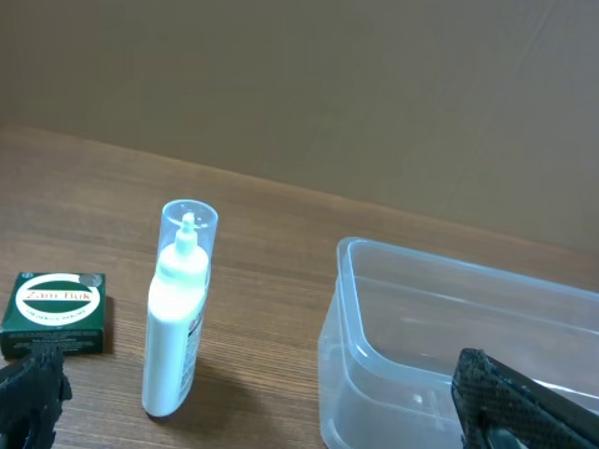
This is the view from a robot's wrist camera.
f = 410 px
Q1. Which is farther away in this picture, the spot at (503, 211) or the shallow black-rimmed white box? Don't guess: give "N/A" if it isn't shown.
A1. N/A

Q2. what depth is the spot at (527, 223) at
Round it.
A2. Roughly 66 centimeters from the viewpoint.

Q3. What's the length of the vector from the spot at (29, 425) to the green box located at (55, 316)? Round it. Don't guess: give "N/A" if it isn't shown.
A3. Close to 22 centimeters.

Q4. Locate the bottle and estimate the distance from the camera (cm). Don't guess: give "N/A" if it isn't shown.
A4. (177, 311), 20 centimeters

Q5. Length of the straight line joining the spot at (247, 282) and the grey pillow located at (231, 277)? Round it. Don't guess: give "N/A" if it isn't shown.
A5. N/A

